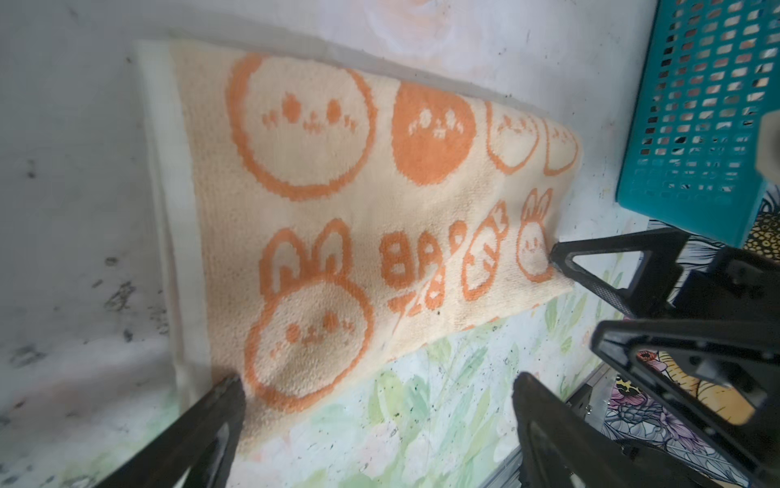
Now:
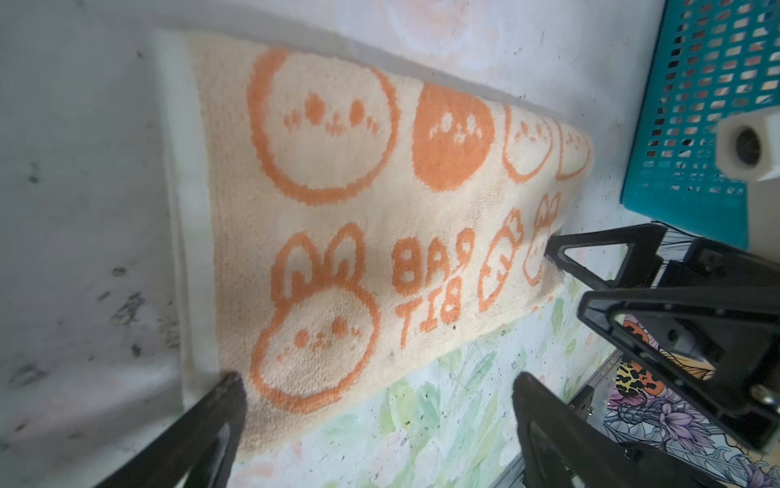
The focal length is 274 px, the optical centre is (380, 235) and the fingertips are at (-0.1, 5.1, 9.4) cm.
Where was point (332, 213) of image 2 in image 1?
[316, 209]
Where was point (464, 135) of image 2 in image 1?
[445, 130]
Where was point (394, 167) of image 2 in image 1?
[375, 163]
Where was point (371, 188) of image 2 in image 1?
[354, 184]
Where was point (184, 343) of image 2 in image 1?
[175, 338]
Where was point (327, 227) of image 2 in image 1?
[313, 223]
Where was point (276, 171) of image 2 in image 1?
[257, 167]
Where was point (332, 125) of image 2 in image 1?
[310, 123]
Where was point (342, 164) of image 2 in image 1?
[322, 160]
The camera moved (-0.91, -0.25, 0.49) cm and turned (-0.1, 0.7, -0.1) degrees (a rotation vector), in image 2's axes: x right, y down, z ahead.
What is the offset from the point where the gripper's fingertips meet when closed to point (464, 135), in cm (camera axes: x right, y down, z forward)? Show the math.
Match in image 1: (445, 130)
Lens distortion: small
With the camera's turn undone = (445, 130) rotated by (0.1, -0.7, 0.1) degrees = (442, 130)
Disparity in x = 442 - 464 = -22 px
Pixels from centre = 442 - 380 = 62 px
Depth = (focal length · move right - pixels from centre · move ahead) / disparity = (274 · (-0.91) - 62 · 0.49) / (-22) = (-249.34 - 30.38) / (-22) = -279.72 / (-22) = 12.7 cm
Right of the camera ≈ 3.9 cm
Down from the camera ≈ -4.3 cm
Offset = (right, down, depth) - fingertips = (3.9, -4.3, 12.7) - (-0.1, 5.1, 9.4) = (4.0, -9.4, 3.3) cm
Would closing now pinch that exact spot? no
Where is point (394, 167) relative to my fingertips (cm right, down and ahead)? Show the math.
Match in image 1: (375, 163)
Lens distortion: small
With the camera's turn undone = (375, 163) rotated by (0.1, -0.7, 0.1) degrees = (372, 162)
Disparity in x = 372 - 394 = -22 px
Pixels from centre = 372 - 380 = -8 px
Depth = (focal length · move right - pixels from centre · move ahead) / disparity = (274 · (-0.91) - (-8) · 0.49) / (-22) = (-249.34 - (-3.92)) / (-22) = -245.42 / (-22) = 11.2 cm
Right of the camera ≈ 0.6 cm
Down from the camera ≈ -2.5 cm
Offset = (right, down, depth) - fingertips = (0.6, -2.5, 11.2) - (-0.1, 5.1, 9.4) = (0.7, -7.6, 1.8) cm
Would closing now pinch that exact spot? no
